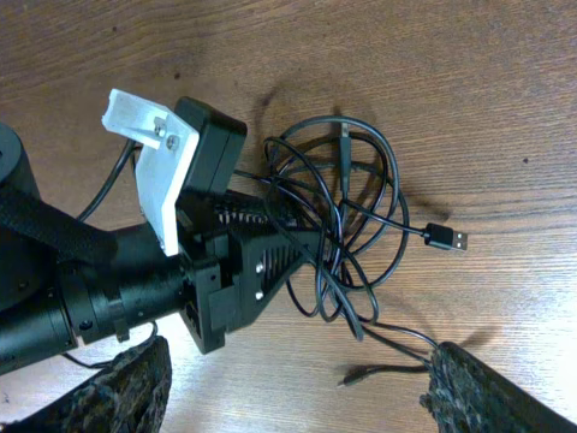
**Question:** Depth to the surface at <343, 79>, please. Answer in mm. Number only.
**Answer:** 268

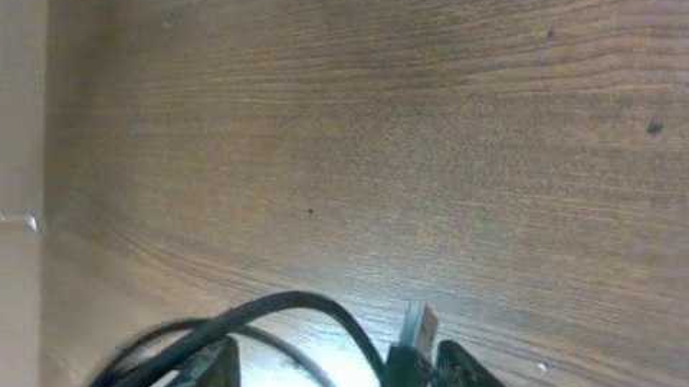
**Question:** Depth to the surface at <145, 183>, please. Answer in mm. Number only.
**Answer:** 523

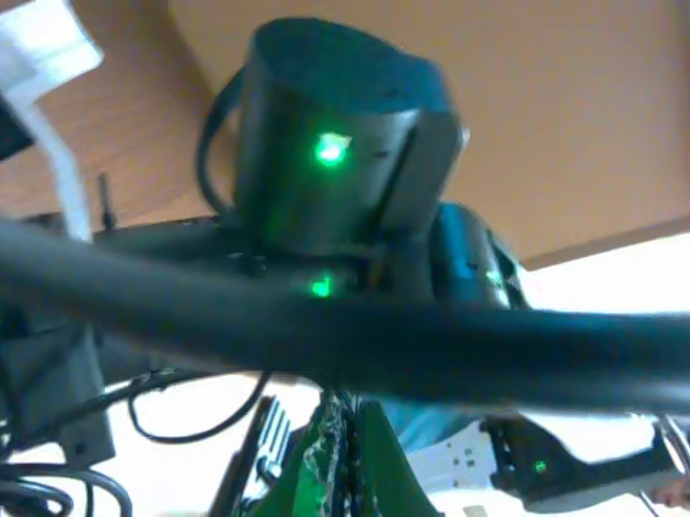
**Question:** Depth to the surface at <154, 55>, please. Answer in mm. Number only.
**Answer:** 736

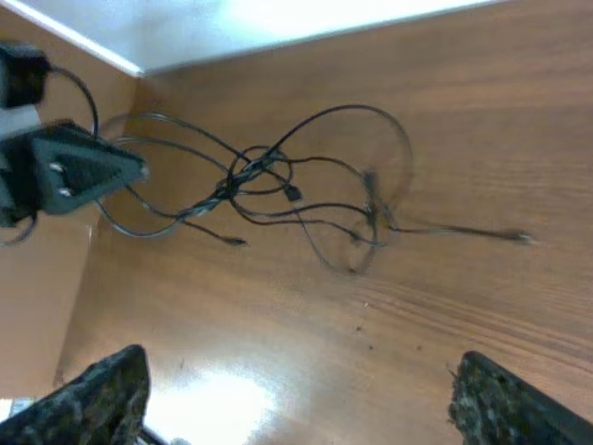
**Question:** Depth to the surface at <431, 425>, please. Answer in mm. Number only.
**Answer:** 439

